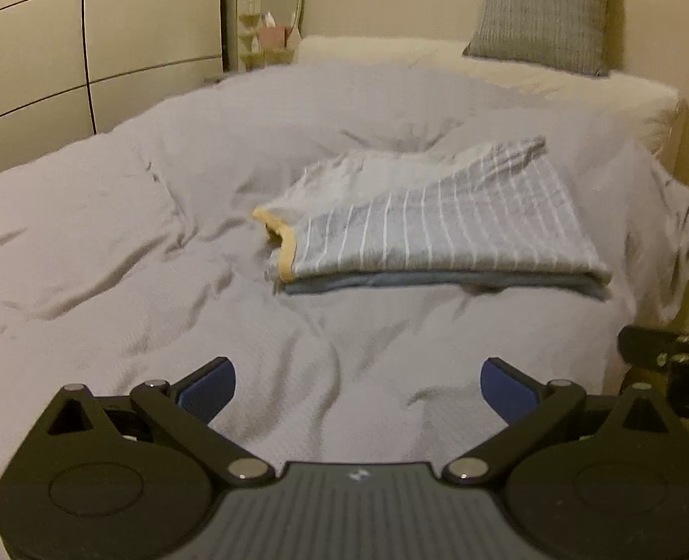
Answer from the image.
### I'd like the distance from the camera to the wrinkled light grey duvet at pixel (114, 230). In metres, please.
0.456

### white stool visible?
No.

### Where in the image can you see the yellow neckline?
(288, 255)

### For this image, determine the depth of pixel (583, 206). In metres, please.
0.391

